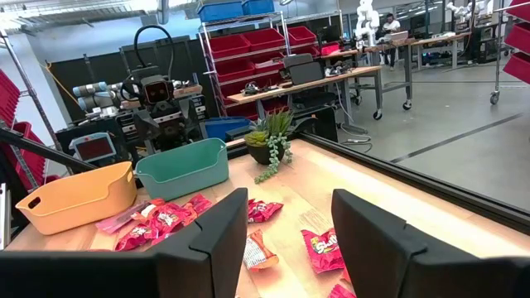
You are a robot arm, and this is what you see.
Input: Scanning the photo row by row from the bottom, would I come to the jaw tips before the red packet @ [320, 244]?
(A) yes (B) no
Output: B
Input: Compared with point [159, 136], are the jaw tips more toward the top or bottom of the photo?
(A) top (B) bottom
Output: B
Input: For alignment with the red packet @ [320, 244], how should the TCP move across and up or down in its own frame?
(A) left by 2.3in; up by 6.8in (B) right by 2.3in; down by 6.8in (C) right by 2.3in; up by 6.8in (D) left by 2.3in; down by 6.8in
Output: B
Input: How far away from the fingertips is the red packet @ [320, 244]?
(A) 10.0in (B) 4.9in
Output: A
